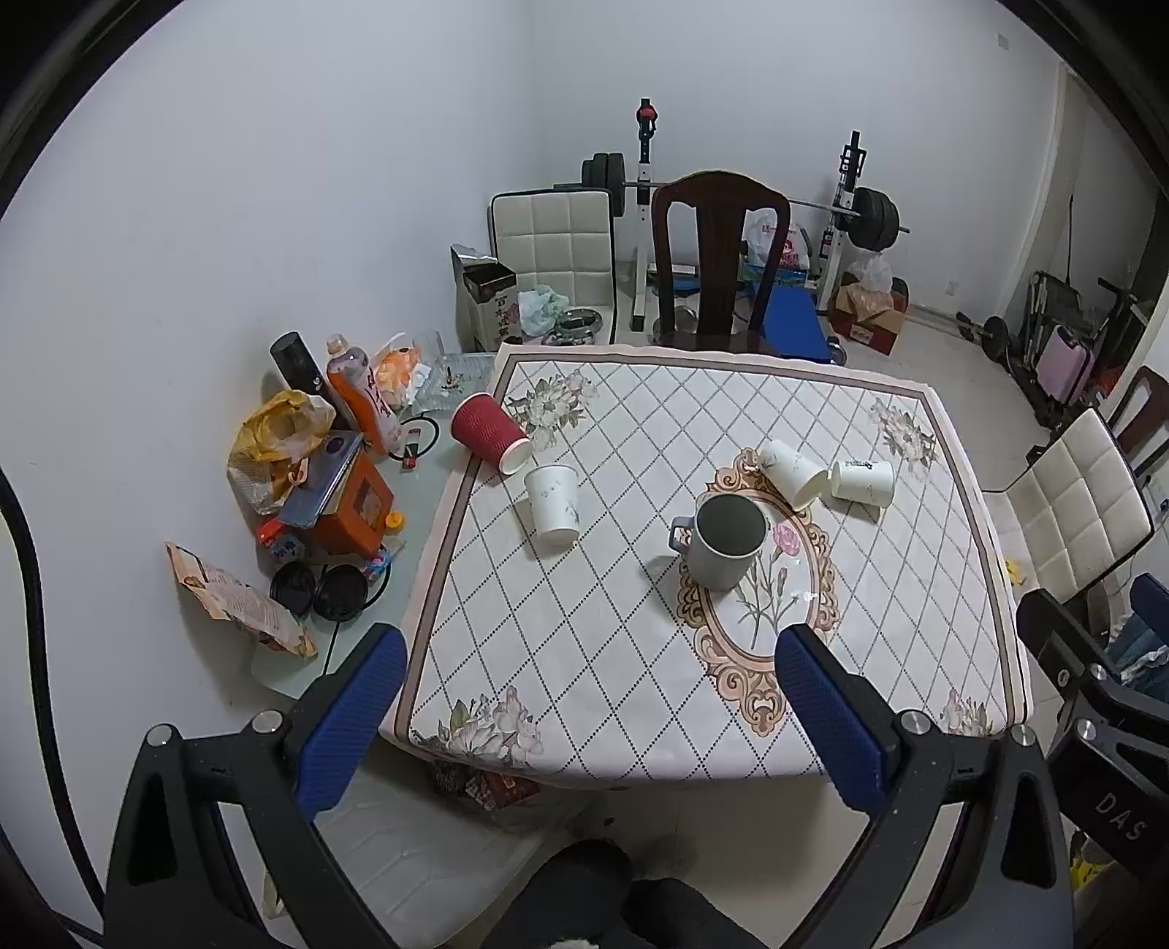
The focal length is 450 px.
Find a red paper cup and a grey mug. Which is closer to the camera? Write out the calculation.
Red paper cup: pixel (481, 423), depth ≈ 61.9 cm
Grey mug: pixel (728, 528), depth ≈ 50.1 cm
Comparison: 50.1 < 61.9
Closer to the camera: grey mug
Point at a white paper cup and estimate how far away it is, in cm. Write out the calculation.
Location: (554, 485)
Endpoints: (551, 465), (553, 544)
Size in the image = √((553 - 551)² + (544 - 465)²) = 79 px
Actual size ≈ 10.0 cm
Distance = focal length · actual size / size in the image = 450 · 10.0 / 79 = 57.0 cm
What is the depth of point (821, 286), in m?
1.962
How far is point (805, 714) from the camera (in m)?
0.090
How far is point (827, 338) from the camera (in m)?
1.934
